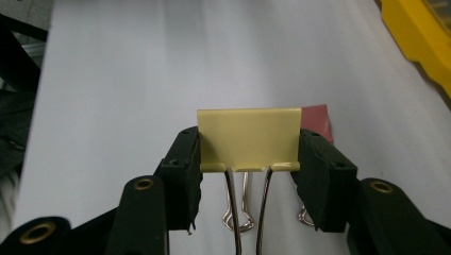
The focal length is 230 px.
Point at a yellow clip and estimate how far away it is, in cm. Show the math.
Position in the image: (249, 136)
Endpoints: (201, 141), (298, 139)
Size in pixels = sqrt((298 - 201)**2 + (141 - 139)**2) = 97 px
Actual size ~ 3.3 cm
Depth = focal length * actual size / size in pixels = 230 * 3.3 / 97 = 7.8 cm
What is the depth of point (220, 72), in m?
0.198
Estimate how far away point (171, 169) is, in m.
0.065
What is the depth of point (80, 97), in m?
0.199
